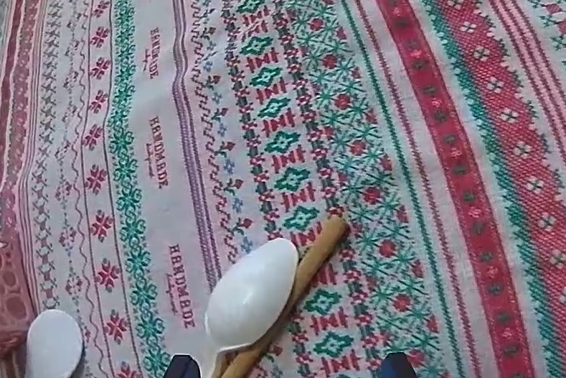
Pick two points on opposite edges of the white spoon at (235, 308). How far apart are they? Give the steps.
Real span ≈ 2.9 cm
Endpoints: (214, 288), (264, 334)
Apparent span = √((264 − 214)² + (334 − 288)²) = 68 px
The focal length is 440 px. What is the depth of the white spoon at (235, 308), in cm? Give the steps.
Depth = focal length × real span / apparent span = 440 × 2.9 / 68 = 18.8 cm
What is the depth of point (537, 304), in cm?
14.6
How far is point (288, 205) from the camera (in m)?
0.190
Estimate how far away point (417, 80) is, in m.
0.170
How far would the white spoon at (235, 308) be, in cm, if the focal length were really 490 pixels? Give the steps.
Depth = focal length × real span / apparent span = 490 × 2.9 / 68 = 20.9 cm
